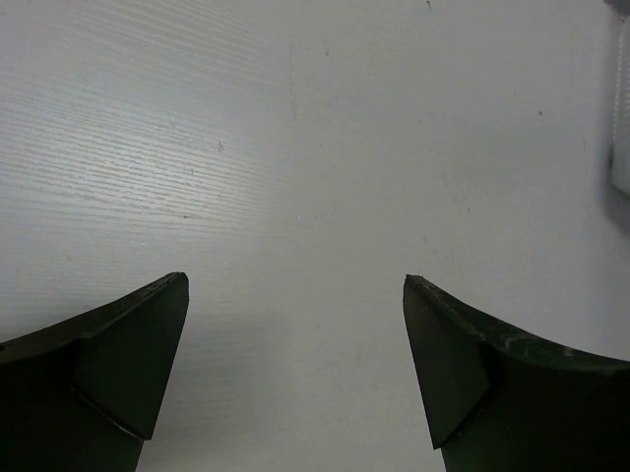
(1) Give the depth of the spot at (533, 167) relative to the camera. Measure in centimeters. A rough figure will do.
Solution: 45cm
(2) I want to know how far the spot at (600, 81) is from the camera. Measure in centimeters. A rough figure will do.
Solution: 55cm
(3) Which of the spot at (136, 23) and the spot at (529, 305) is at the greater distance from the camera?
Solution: The spot at (529, 305)
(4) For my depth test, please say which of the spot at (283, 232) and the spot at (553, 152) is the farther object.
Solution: The spot at (553, 152)
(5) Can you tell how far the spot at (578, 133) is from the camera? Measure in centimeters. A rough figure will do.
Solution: 51cm
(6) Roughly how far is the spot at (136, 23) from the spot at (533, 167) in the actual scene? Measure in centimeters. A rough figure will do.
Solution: 43cm
